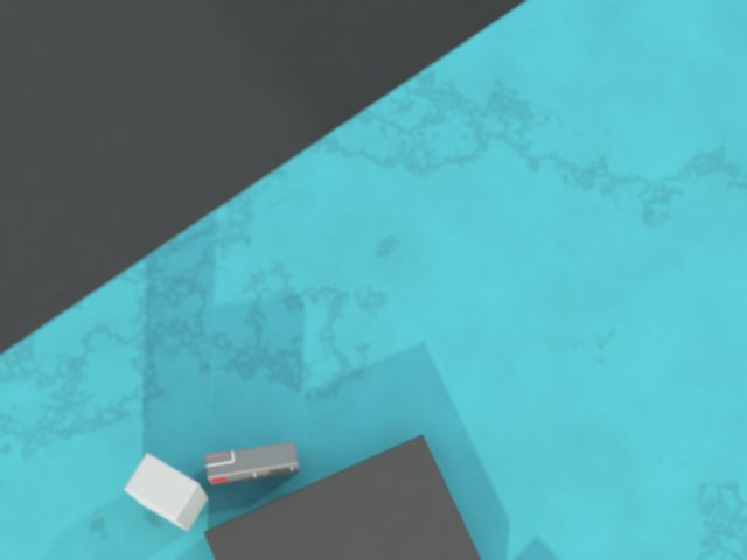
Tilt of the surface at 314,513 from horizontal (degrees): 0
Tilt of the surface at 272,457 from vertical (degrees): 90
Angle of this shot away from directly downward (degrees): 17
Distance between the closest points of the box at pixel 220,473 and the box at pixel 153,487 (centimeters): 0.7
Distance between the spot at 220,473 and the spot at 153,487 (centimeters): 4.6
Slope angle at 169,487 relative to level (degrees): 0
